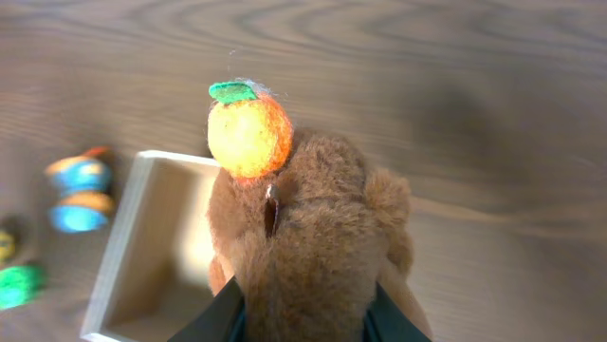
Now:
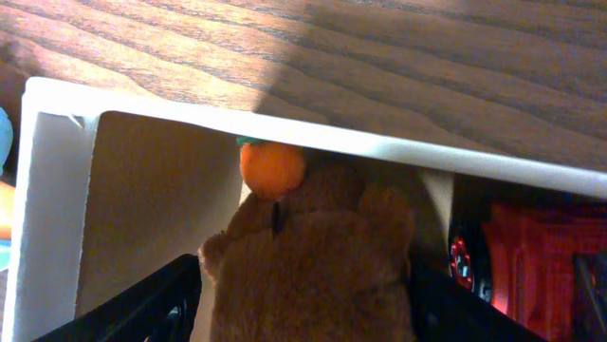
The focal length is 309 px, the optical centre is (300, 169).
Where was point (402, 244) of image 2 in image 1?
on the gripper
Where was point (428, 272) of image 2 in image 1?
on the gripper
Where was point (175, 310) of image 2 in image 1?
on the gripper
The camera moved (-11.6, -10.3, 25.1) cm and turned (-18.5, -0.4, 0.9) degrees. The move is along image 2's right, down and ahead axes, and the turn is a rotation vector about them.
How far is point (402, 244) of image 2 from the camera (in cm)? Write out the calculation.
In image 1: it moves with the camera, so can't triangulate
Estimated depth ≈ 8.5 cm
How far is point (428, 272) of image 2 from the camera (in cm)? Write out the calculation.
In image 1: it moves with the camera, so can't triangulate
Estimated depth ≈ 8.2 cm
